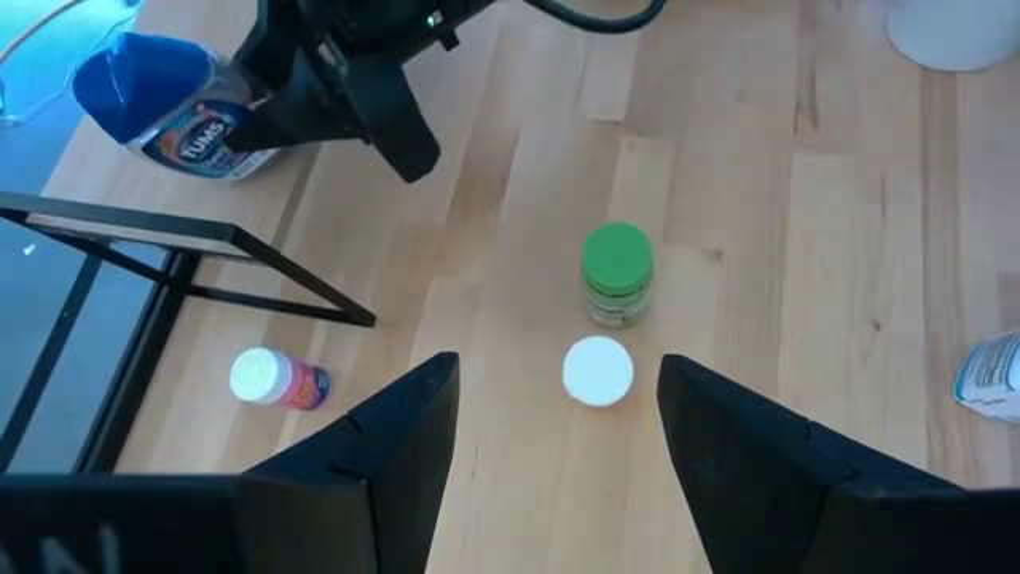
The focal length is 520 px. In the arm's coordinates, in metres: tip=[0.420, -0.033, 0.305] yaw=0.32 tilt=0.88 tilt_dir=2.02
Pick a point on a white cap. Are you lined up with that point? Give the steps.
White cap: at (596, 364)
Going straight down, the gripper lands at: (599, 528)
Gap right in the image ≈ 0.008 m
Gap up in the image ≈ 0.092 m
Image right, in the arm's axes = (cos(yaw), sin(yaw)) = (cos(0.32), sin(0.32)) = (0.949, 0.315)
Image up, in the arm's axes = (-sin(yaw), cos(yaw)) = (-0.315, 0.949)
Move = gap right · image right + gap up · image up = 0.008 · (0.949, 0.315) + 0.092 · (-0.315, 0.949) = (-0.021, 0.090) m
Goal = tip + move = (0.420, -0.033) + (-0.021, 0.090) = (0.399, 0.057) m
Length of the move = √((-0.021)² + 0.090²) = 0.092 m
Lined up (within 0.02 m)? 0.092 ≥ 0.02, so no
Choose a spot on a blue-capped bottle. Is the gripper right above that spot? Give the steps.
Blue-capped bottle: at (164, 94)
Going straight down, the gripper lands at: (599, 528)
Gap right in the image ≈ -0.233 m
Gap up in the image ≈ 0.216 m
Image right, in the arm's axes = (cos(yaw), sin(yaw)) = (cos(0.32), sin(0.32)) = (0.949, 0.315)
Image up, in the arm's axes = (-sin(yaw), cos(yaw)) = (-0.315, 0.949)
Move = gap right · image right + gap up · image up = -0.233 · (0.949, 0.315) + 0.216 · (-0.315, 0.949) = (-0.289, 0.132) m
Goal = tip + move = (0.420, -0.033) + (-0.289, 0.132) = (0.131, 0.099) m
Length of the move = √((-0.289)² + 0.132²) = 0.318 m
Lined up (within 0.02 m)? 0.318 ≥ 0.02, so no
